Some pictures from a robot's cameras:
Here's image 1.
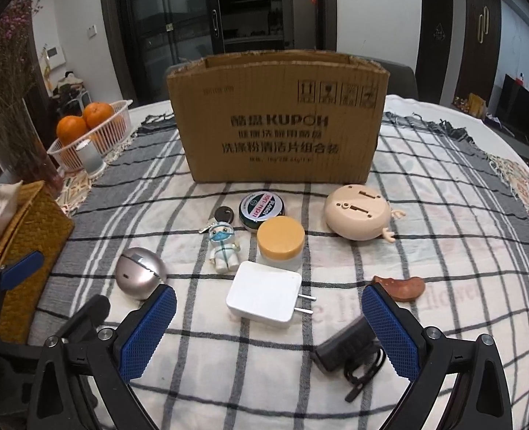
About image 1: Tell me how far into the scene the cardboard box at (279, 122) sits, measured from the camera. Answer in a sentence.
I'd say 22cm.
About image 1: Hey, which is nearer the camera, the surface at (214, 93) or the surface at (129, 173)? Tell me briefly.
Closer: the surface at (214, 93)
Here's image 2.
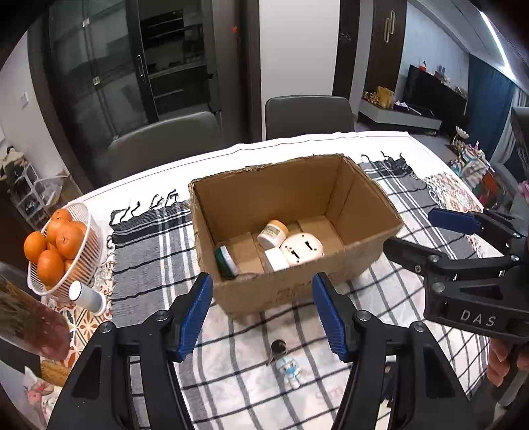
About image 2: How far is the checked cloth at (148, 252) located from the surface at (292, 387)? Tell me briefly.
About 34cm.
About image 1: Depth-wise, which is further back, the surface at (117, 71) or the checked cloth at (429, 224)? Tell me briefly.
Farther: the surface at (117, 71)
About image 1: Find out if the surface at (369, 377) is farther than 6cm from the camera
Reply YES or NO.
YES.
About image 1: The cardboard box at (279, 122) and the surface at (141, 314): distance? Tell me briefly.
About 21cm, straight-line.
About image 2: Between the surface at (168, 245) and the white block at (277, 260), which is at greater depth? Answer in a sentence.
My answer is the surface at (168, 245).
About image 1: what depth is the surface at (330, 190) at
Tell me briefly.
About 27cm.
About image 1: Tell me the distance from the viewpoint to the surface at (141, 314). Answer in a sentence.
I'd estimate 8cm.
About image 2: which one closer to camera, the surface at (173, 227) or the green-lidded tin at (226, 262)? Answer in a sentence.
That's the green-lidded tin at (226, 262).
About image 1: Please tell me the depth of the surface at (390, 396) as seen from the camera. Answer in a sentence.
The camera is 11cm from the surface at (390, 396).
